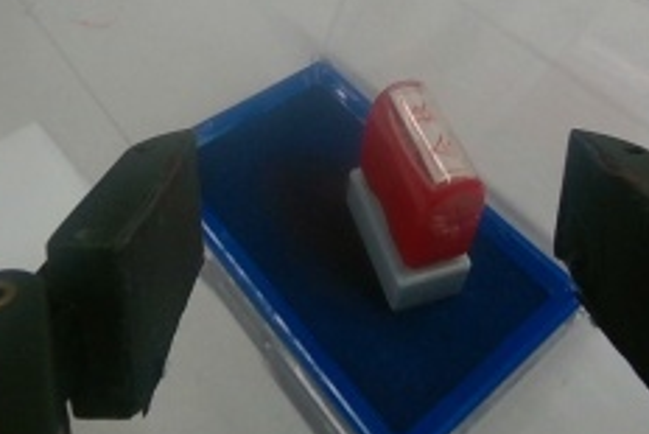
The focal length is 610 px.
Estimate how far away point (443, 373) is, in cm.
17.1
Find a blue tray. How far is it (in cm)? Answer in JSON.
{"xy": [407, 368], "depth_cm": 17.2}
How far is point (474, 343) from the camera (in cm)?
17.7
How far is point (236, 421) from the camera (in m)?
0.174
